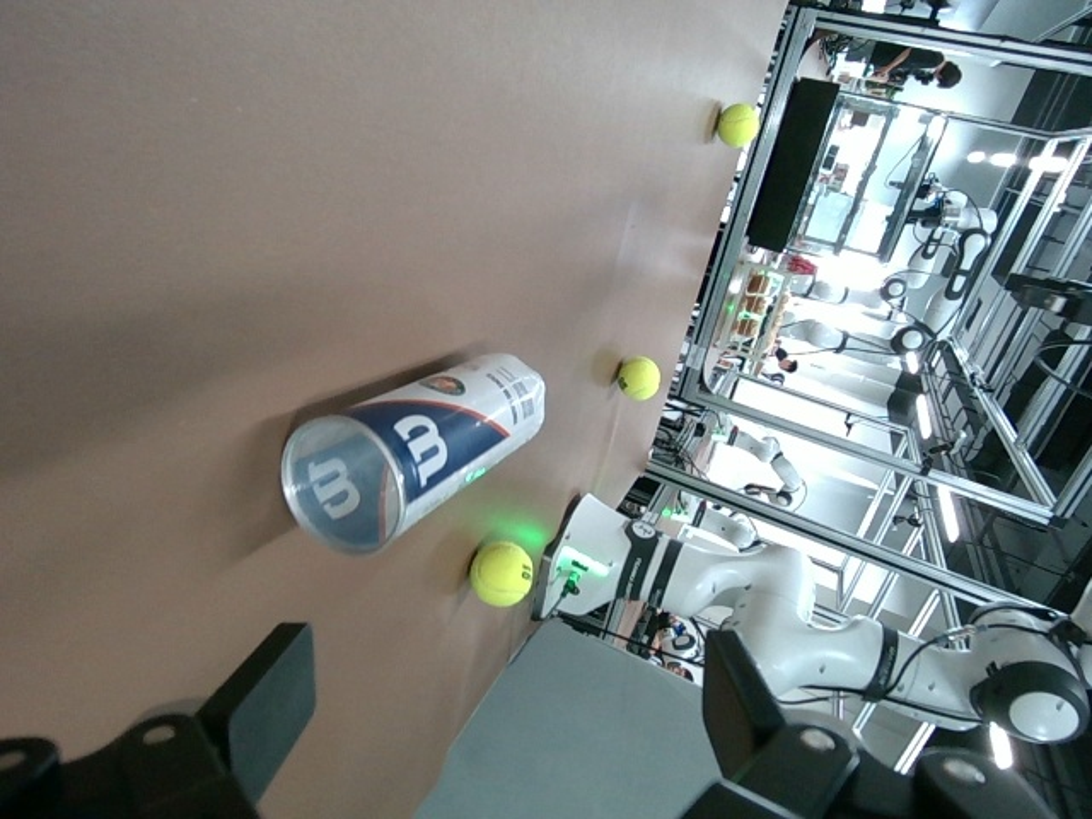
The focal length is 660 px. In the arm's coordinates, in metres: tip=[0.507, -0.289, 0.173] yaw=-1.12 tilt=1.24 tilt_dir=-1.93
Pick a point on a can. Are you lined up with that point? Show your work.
Can: pixel (365, 470)
Going straight down, the gripper lands at: (23, 430)
Offset right in the picture ≈ 0.095 m
Offset up in the picture ≈ -0.111 m
Picture right, in the arm's axes = (cos(yaw), sin(yaw)) = (cos(-1.12), sin(-1.12)) = (0.436, -0.900)
Picture up, in the arm's axes = (-sin(yaw), cos(yaw)) = (0.900, 0.436)
Move = offset right * picture right + offset up * picture up = 0.095 * (0.436, -0.900) + (-0.111) * (0.900, 0.436) = (-0.058, -0.134) m
Goal = tip + move = (0.507, -0.289) + (-0.058, -0.134) = (0.449, -0.423) m
Length of the move = sqrt((-0.058)^2 + (-0.134)^2) = 0.146 m
Lined up (within 0.02 m)? 0.146 >= 0.02, so no
